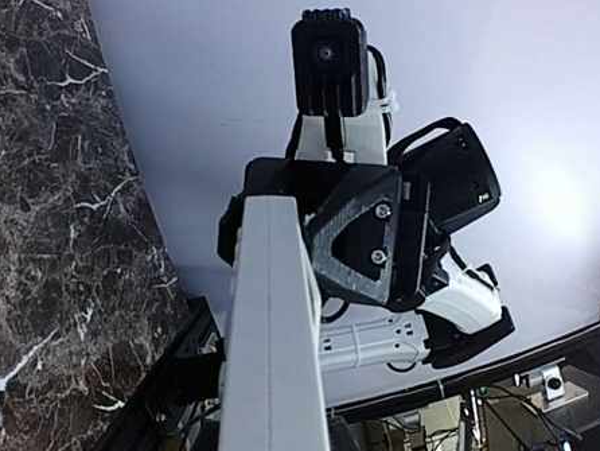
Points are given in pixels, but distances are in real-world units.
Q: Report the point-to-point distance between point (x=513, y=10) and point (x=125, y=335). Round it. Use a full sentence.
A: Between point (x=513, y=10) and point (x=125, y=335), the distance is 75 cm.
Q: Please report the distance between the lens and point (x=125, y=335). Round it. Use a full sentence.
A: Relative to the camera, point (x=125, y=335) sits at a depth of 51 cm.
Q: I'm checking: point (x=215, y=72) further than 30 cm from the camera?
A: Yep.
Q: Is point (x=57, y=201) more remote from the camera than point (x=513, y=10)?
A: Nope.
Q: Depth estimate for point (x=448, y=399), please. Round it. Use a full sentence.
A: Point (x=448, y=399) sits 79 cm from the camera.
Q: Between point (x=14, y=168) and point (x=581, y=59), which is further from where the shot was taken? Use a full sentence.
A: Out of point (x=581, y=59) and point (x=14, y=168), the one further from the camera is point (x=581, y=59).
Q: How far are point (x=581, y=59) and point (x=215, y=72) from each other? Round it. Tell me briefly.
A: Straight-line distance, point (x=581, y=59) to point (x=215, y=72): 63 cm.
